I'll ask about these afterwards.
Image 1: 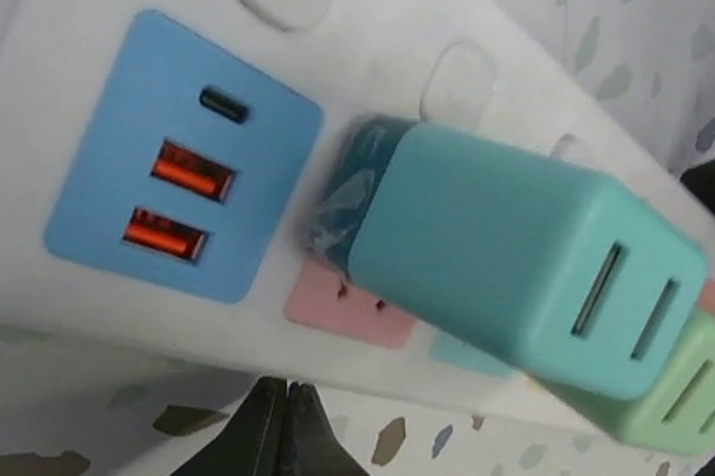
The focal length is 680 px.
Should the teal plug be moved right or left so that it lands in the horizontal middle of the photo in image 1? left
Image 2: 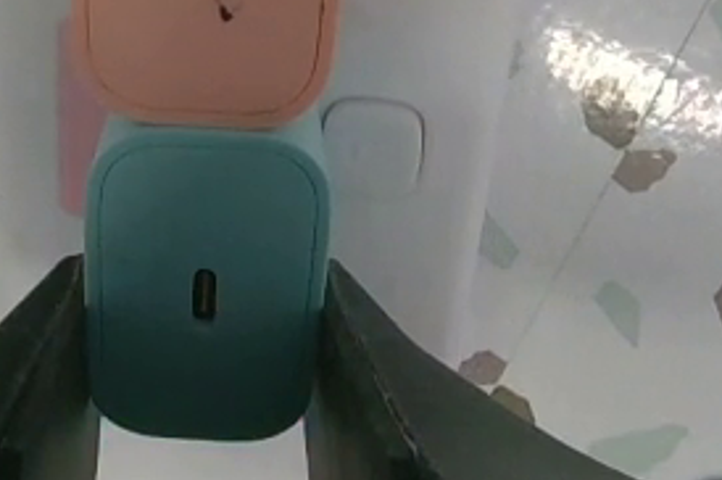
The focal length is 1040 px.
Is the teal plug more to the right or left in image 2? left
